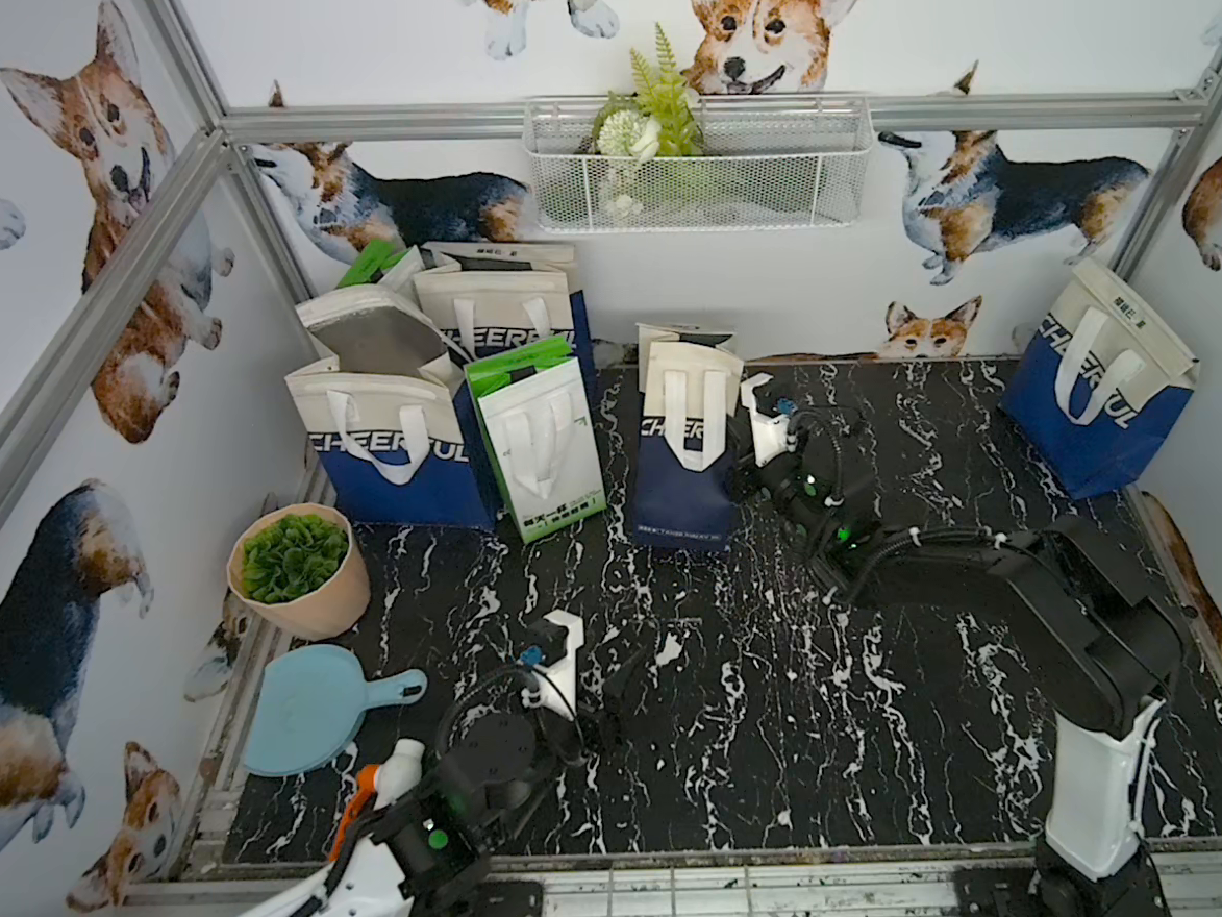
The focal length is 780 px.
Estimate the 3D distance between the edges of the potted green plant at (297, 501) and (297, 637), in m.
0.158
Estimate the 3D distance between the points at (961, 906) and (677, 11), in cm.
98.1
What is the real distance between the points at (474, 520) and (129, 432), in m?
0.392
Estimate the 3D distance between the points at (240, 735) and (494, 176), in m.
0.743
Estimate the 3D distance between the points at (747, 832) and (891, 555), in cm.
34.6
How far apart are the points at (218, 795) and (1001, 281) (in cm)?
121.6
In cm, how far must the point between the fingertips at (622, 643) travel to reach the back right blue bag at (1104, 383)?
68.0
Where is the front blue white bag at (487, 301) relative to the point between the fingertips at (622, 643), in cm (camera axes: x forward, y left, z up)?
19.7, 18.7, 38.2
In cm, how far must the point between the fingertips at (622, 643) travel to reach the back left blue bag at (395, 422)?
35.9
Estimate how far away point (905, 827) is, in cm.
81.3
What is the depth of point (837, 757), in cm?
86.0
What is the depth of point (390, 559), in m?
1.023
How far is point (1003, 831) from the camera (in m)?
0.809
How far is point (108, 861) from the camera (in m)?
0.747
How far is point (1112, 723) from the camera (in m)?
0.521
